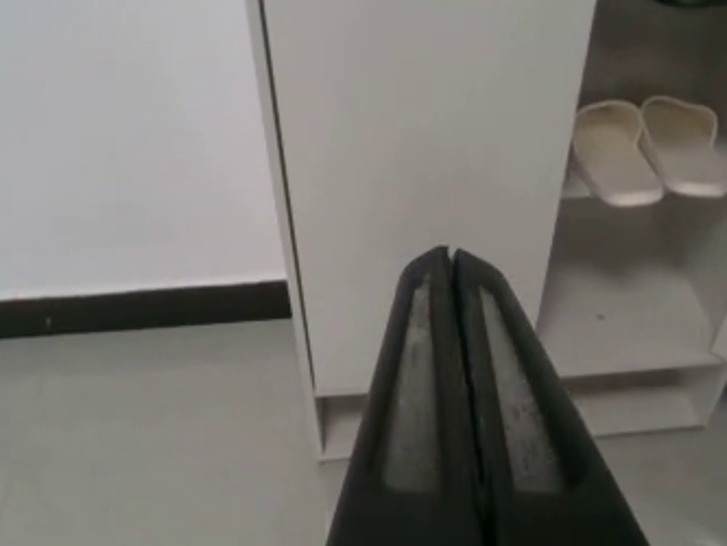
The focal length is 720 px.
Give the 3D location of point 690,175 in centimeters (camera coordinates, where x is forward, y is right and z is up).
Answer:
(74.6, 34.5, 10.2)

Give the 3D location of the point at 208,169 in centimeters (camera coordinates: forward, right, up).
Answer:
(96.4, -20.5, 13.6)

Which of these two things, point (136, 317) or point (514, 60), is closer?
point (514, 60)

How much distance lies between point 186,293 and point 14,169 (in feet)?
0.943

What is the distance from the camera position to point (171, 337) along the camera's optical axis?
1.124 meters

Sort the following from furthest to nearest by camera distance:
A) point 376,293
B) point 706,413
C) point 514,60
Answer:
point 706,413 → point 376,293 → point 514,60

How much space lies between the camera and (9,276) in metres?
1.059

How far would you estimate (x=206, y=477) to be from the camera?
94.3 cm

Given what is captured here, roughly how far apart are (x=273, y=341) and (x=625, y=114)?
1.988ft

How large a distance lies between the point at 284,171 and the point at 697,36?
59.2cm

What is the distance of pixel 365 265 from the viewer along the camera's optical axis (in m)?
0.706

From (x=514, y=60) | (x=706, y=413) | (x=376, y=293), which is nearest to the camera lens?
(x=514, y=60)

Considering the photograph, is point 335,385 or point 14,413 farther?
point 14,413

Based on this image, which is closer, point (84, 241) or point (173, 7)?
point (173, 7)

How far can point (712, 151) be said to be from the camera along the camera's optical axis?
0.783 meters

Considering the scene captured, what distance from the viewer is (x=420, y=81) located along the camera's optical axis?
582 millimetres

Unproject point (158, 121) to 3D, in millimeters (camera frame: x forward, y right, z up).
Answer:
(913, -256, 188)

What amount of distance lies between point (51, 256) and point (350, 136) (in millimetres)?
620

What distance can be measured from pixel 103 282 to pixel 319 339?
1.506 ft

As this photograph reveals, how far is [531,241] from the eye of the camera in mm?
712

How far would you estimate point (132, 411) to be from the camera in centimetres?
102.4

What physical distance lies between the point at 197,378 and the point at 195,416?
0.220 ft

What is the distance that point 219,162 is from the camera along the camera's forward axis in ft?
3.152
